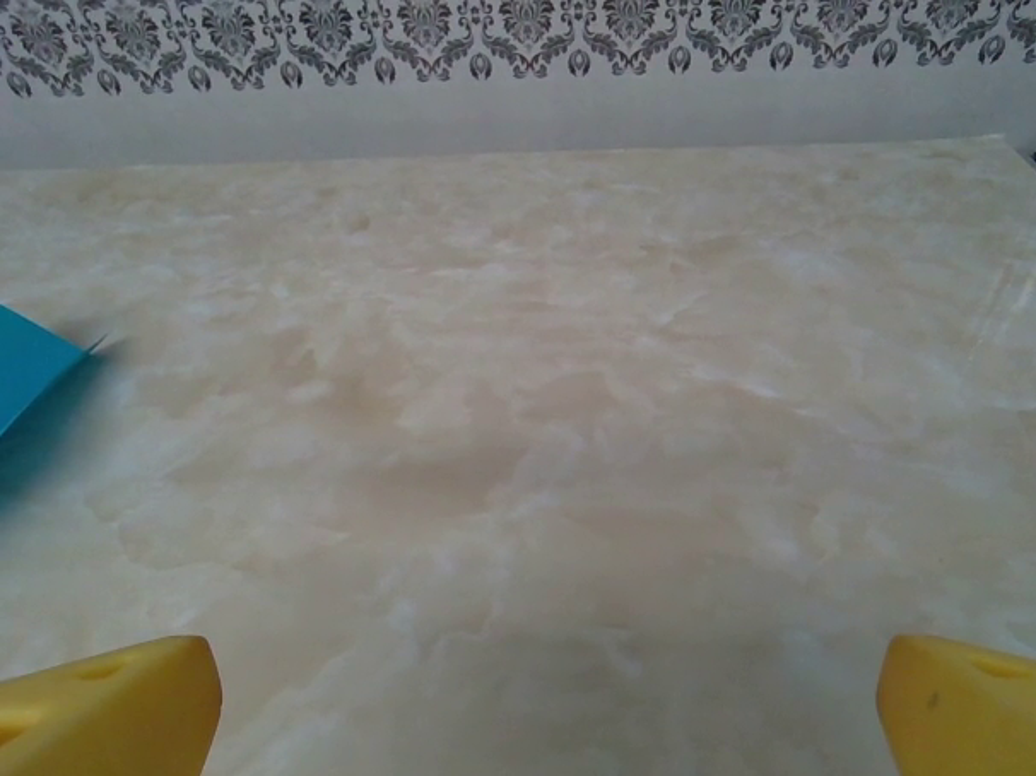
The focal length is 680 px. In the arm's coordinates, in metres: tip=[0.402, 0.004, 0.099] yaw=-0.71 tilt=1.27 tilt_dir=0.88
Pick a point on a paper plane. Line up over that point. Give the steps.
Paper plane: at (31, 390)
Spot straight below the gripper: below the image
Gap right in the image ≈ -0.195 m
Gap up in the image ≈ 0.142 m
Image right, in the arm's axes = (cos(yaw), sin(yaw)) = (cos(-0.71), sin(-0.71)) = (0.758, -0.652)
Image up, in the arm's axes = (-sin(yaw), cos(yaw)) = (0.652, 0.758)
Move = gap right × image right + gap up × image up = -0.195 × (0.758, -0.652) + 0.142 × (0.652, 0.758) = (-0.055, 0.235) m
Goal = tip + move = (0.402, 0.004) + (-0.055, 0.235) = (0.347, 0.239) m
Length of the move = √((-0.055)² + 0.235²) = 0.241 m
Lined up already (within 0.02 m)? 0.241 ≥ 0.02, so no
